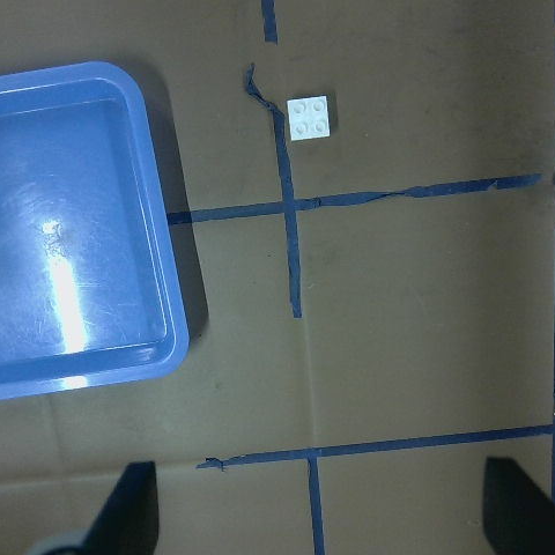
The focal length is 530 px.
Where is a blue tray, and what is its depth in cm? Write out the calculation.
Location: (42, 289)
Opposite edges: (4, 77), (49, 390)
Size in pixels = sqrt((49 - 4)**2 + (390 - 77)**2) = 316 px
Actual size ~ 26.4 cm
Distance from the camera = focal length * actual size / size in pixels = 530 * 26.4 / 316 = 44.3 cm
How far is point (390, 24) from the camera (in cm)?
43.7
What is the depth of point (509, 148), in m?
0.459
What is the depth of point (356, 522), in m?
0.535
